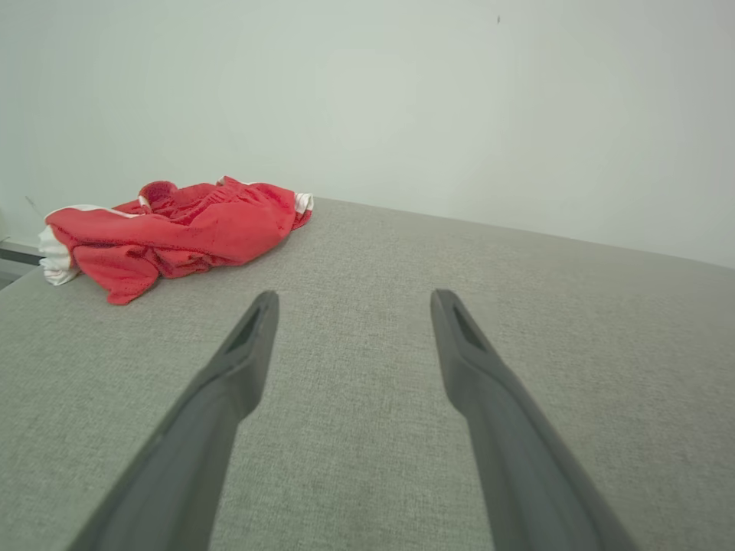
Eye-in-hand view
From where the camera stands, is the point at x=305, y=198 or the point at x=732, y=134 closer?
=> the point at x=305, y=198
Range to the point at x=402, y=319 (mm)?
=> ~281 mm
Hey, which is nearer the camera, the point at x=197, y=194 or the point at x=502, y=246?
=> the point at x=197, y=194
the point at x=129, y=52 or the point at x=517, y=503 nearer to camera
=> the point at x=517, y=503
how far is it the point at x=732, y=134 to the point at x=502, y=246
(Unit: mm)
=> ~469 mm
Please compute the straight-line distance between the point at x=197, y=194 and the point at x=402, y=319. (Unit: mm)
=> ~223 mm
